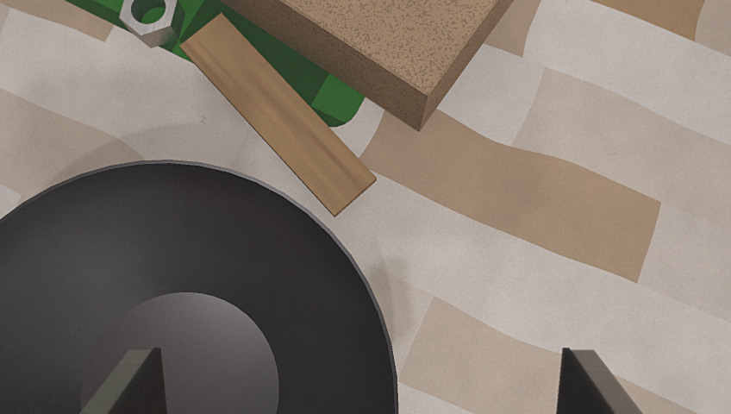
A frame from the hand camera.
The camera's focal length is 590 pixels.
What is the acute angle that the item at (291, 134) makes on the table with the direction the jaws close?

48 deg

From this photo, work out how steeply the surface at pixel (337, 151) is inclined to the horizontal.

0 deg

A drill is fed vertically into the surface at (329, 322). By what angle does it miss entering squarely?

38 deg

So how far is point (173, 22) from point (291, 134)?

2.4 in

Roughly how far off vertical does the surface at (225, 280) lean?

57 deg

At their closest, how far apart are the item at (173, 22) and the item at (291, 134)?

0.2 in

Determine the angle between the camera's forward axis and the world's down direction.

12 deg

